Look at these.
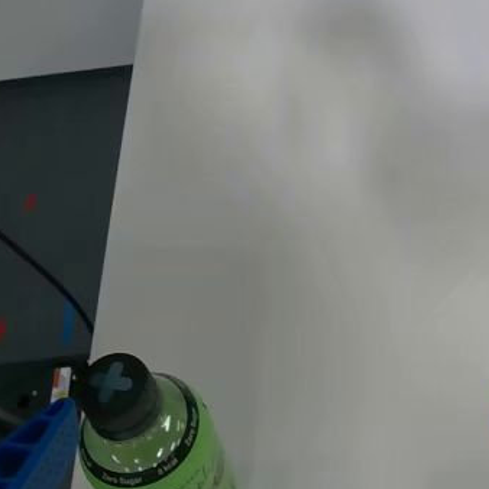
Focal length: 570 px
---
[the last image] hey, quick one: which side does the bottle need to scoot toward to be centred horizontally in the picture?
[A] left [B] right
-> B
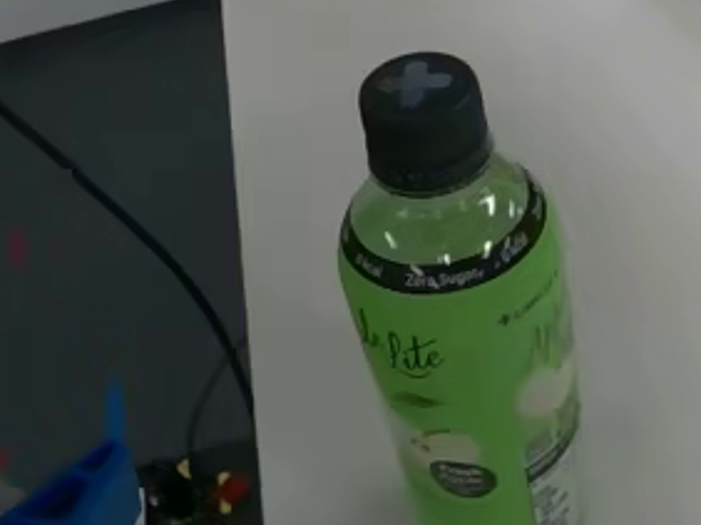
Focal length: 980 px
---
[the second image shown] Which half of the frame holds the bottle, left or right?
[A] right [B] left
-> A
